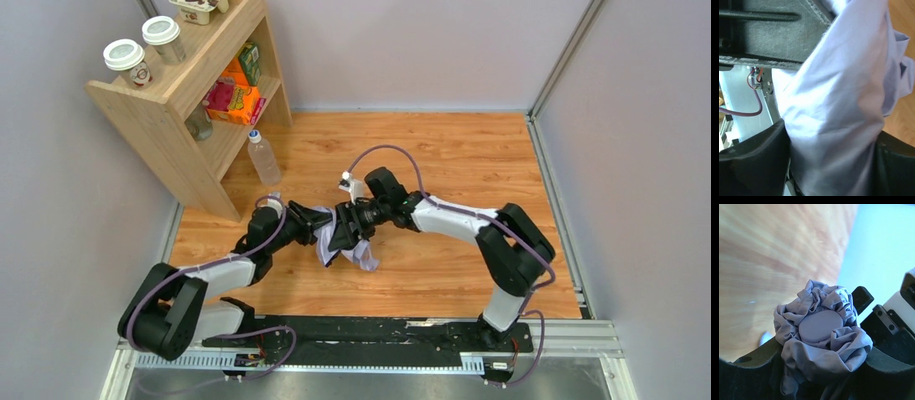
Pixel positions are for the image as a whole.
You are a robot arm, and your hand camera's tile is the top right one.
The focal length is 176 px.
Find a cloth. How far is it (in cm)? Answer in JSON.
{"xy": [836, 106], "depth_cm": 7.6}
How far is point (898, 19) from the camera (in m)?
0.158
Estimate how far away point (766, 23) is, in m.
0.084
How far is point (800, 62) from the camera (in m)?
0.086
